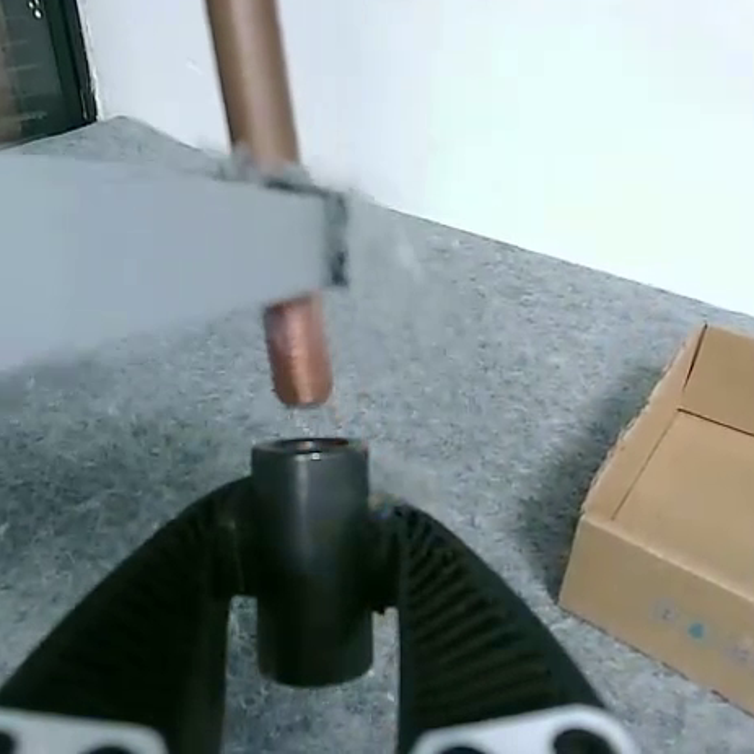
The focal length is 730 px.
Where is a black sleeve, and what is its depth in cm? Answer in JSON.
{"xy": [306, 583], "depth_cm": 10.9}
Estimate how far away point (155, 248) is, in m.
0.073
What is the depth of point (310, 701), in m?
0.252
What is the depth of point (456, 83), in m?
0.503
